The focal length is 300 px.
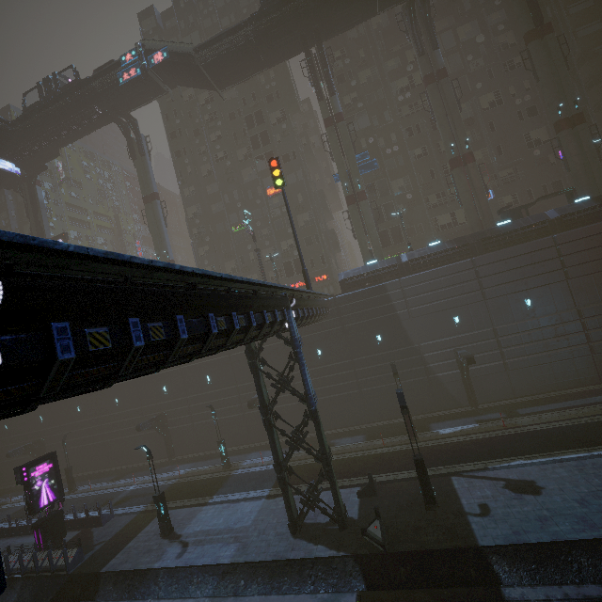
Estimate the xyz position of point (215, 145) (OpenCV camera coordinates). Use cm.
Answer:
(-1196, -2187, 4228)

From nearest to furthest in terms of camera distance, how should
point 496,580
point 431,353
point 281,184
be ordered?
point 496,580 → point 281,184 → point 431,353

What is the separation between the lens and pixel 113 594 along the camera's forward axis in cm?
1560

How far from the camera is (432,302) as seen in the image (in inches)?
1030

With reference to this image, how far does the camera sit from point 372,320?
27.2 m

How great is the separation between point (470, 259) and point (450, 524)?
19521 mm

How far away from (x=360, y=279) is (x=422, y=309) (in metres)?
6.07

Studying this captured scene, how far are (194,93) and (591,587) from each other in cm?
5932

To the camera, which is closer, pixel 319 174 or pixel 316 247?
pixel 316 247

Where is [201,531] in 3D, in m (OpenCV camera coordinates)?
(-5.84, 13.58, 17.70)

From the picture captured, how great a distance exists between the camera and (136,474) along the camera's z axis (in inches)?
1183

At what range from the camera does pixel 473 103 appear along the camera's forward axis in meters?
34.8

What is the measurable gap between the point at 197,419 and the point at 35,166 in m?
41.5

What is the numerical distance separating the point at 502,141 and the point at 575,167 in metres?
9.94

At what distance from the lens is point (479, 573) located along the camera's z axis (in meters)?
11.5

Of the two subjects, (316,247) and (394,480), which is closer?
(394,480)

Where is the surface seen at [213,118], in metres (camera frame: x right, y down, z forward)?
(-12.45, -25.76, 42.59)

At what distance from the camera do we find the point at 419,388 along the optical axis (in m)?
26.3

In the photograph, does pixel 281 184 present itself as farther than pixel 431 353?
No

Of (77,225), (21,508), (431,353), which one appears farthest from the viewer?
(77,225)

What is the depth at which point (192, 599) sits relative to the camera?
13.5m

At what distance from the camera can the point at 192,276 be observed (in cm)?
730

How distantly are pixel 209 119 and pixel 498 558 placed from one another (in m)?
51.6
